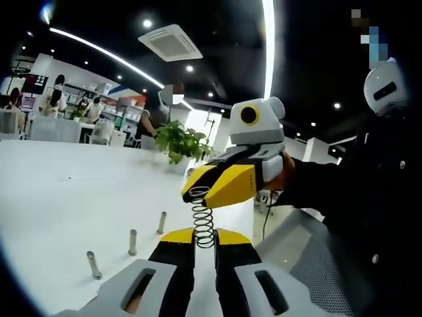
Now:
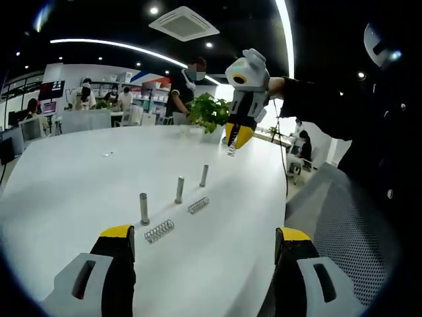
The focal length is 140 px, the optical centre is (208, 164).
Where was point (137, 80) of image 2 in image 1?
[115, 93]
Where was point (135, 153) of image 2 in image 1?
[93, 182]
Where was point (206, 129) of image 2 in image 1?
[172, 159]
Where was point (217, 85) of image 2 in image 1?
[190, 110]
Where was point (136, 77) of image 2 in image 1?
[114, 90]
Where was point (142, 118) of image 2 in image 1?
[112, 135]
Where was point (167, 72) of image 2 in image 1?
[144, 90]
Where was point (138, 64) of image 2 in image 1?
[119, 77]
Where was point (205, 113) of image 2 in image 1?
[172, 143]
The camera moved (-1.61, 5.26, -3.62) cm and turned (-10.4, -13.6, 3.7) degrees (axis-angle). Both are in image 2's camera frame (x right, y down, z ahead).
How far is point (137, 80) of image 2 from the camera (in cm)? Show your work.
In image 1: (115, 93)
Lens distortion: too large to triangulate
Depth by eye ≈ 395.3 cm
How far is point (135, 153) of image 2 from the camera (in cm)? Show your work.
In image 1: (93, 182)
Lens distortion: too large to triangulate
Depth by eye ≈ 49.3 cm
